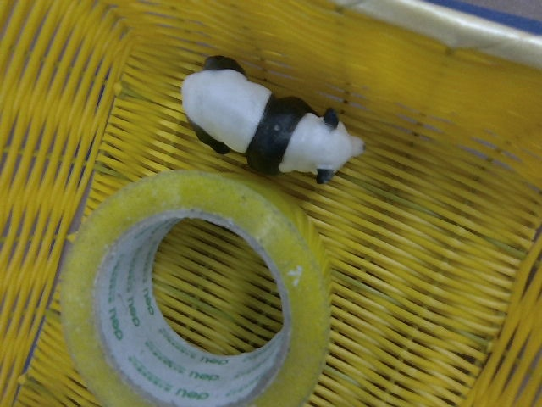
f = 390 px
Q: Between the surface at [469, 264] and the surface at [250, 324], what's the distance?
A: 121 millimetres
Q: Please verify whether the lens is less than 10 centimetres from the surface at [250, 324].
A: no
